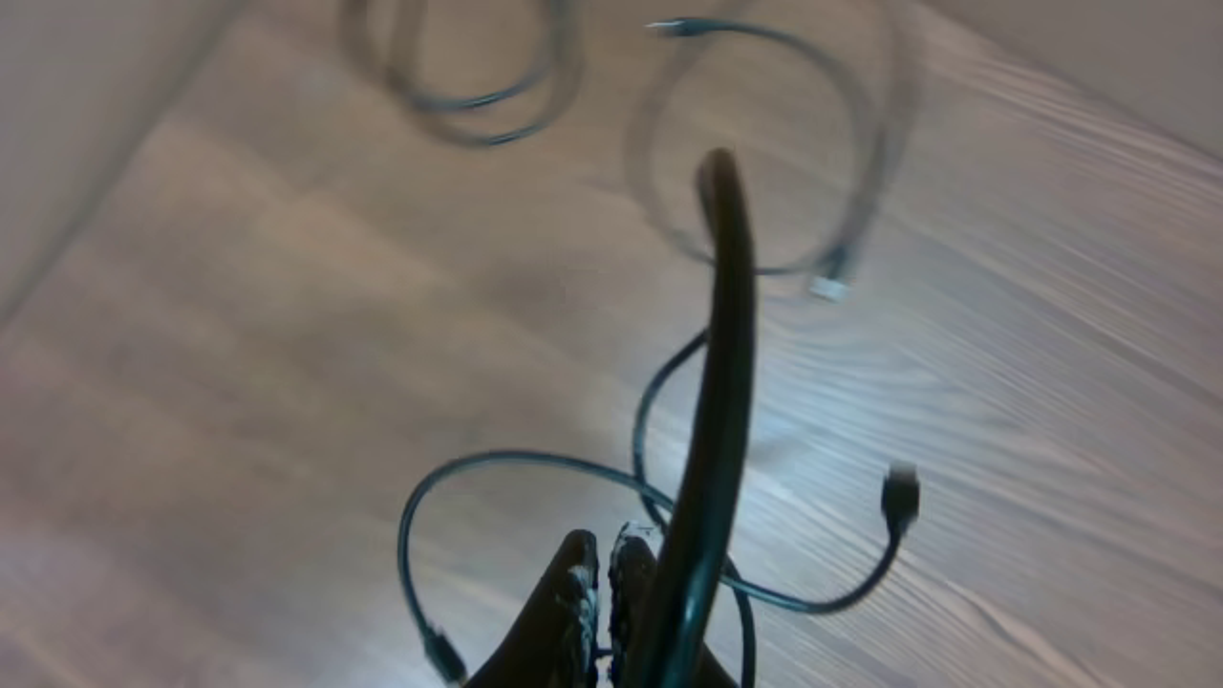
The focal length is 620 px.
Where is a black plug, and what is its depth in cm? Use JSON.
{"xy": [902, 488], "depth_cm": 43.2}
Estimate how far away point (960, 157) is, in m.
0.46
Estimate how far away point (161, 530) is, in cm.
42.4
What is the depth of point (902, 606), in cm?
42.2
